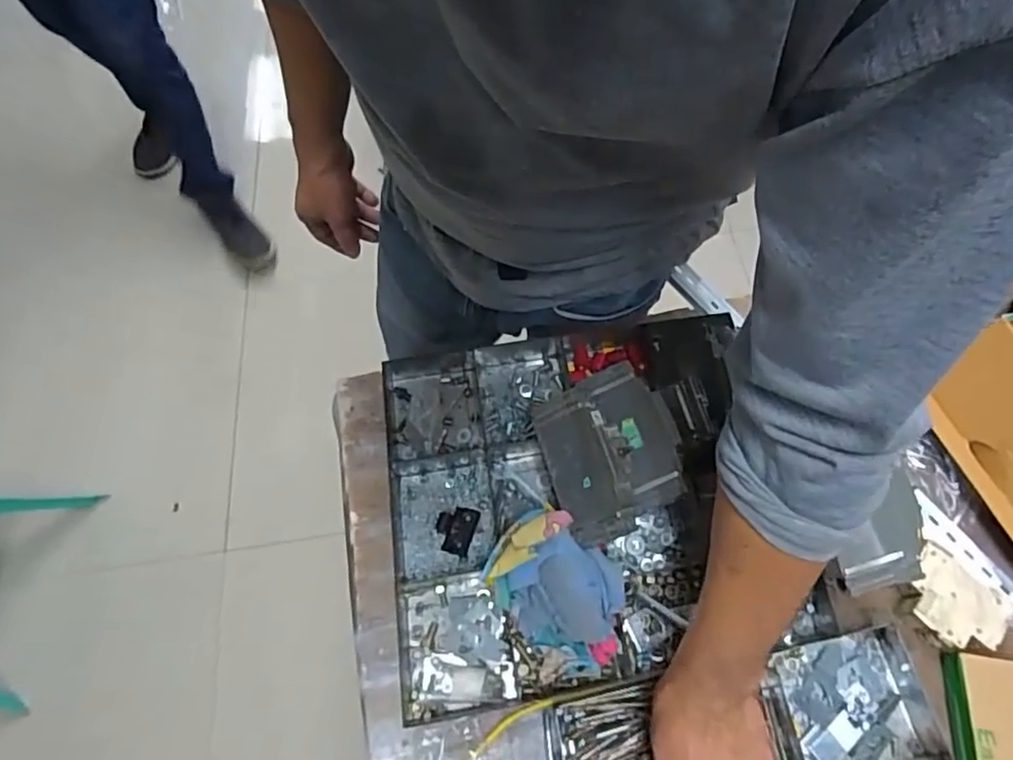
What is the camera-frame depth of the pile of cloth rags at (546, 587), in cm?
50.5
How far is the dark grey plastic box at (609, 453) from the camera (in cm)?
53.0
